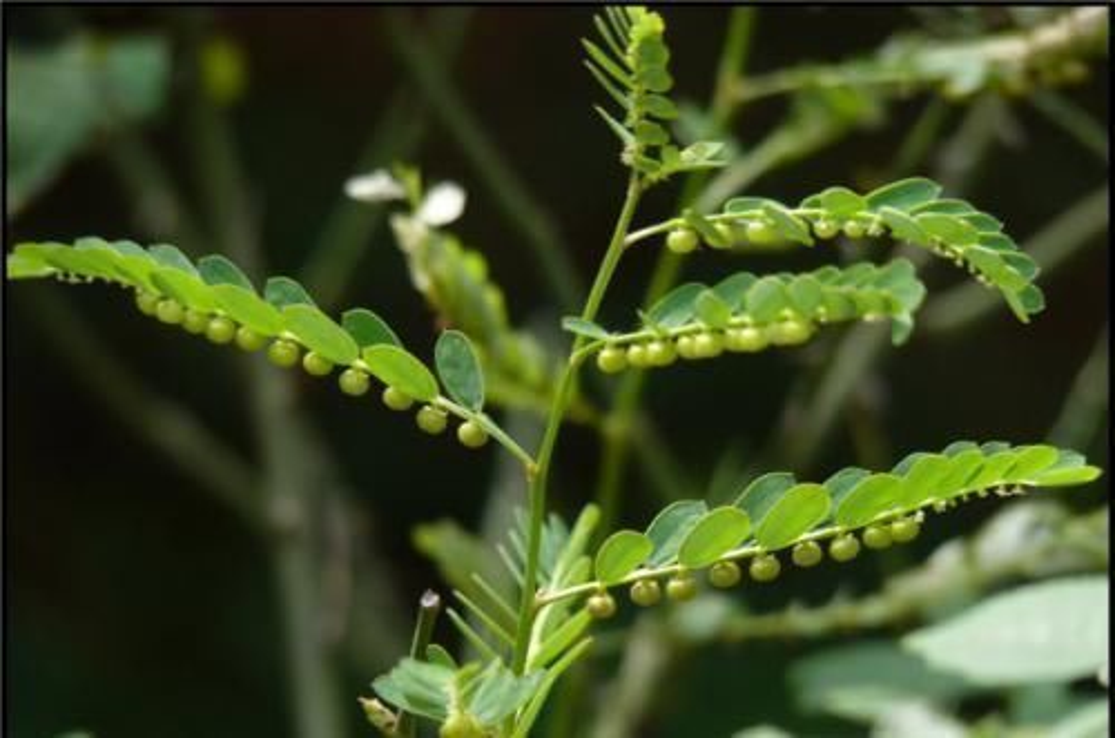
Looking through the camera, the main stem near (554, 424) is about 27.9 centimeters away.
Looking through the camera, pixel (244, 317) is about 29.2 centimeters away.
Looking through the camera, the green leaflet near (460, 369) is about 29.5 centimeters away.
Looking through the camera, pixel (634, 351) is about 29.2 centimeters away.
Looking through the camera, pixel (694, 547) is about 28.3 centimeters away.
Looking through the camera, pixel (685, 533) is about 28.7 centimeters away.
